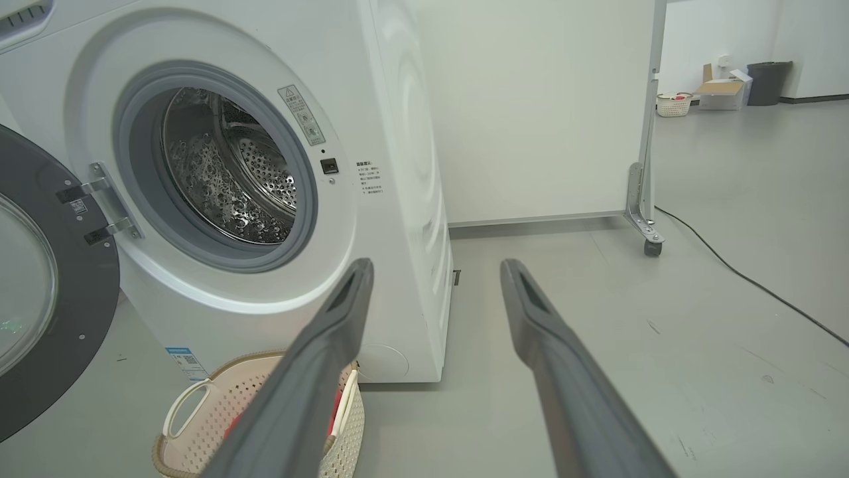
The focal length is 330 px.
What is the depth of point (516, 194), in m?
0.981
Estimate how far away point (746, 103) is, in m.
2.100
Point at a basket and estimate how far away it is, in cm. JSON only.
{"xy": [184, 449], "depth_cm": 45.3}
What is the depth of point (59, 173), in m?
0.421
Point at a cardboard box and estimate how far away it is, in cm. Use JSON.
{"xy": [723, 91], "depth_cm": 209.4}
